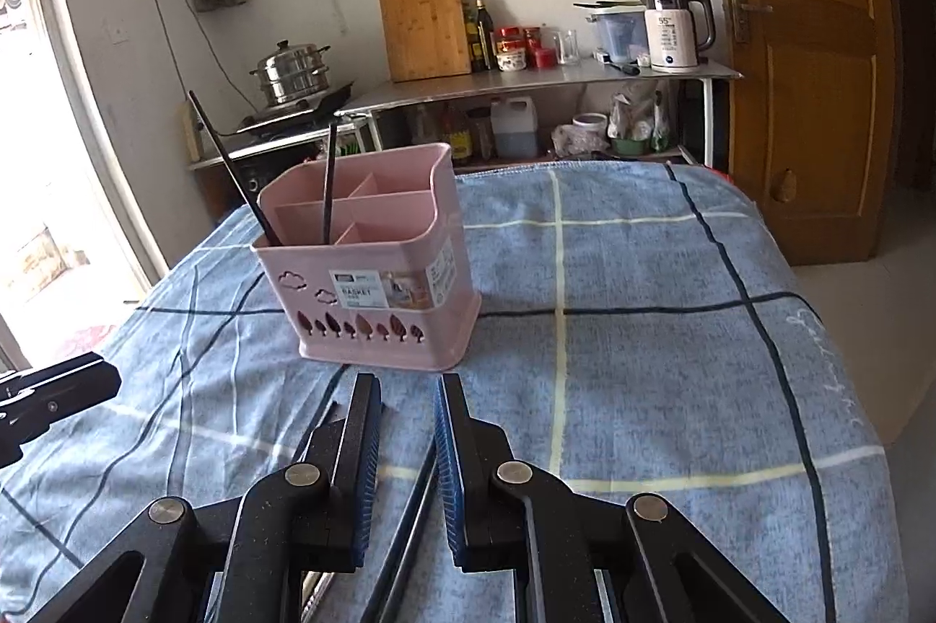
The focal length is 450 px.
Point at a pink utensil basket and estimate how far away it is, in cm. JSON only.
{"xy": [384, 295], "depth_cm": 29.9}
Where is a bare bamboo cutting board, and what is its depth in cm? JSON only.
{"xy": [424, 29], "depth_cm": 139.4}
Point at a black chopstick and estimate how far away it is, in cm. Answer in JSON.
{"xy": [260, 218], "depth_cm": 33.2}
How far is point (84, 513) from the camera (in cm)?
24.9
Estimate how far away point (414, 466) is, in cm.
25.2
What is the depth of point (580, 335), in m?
0.31
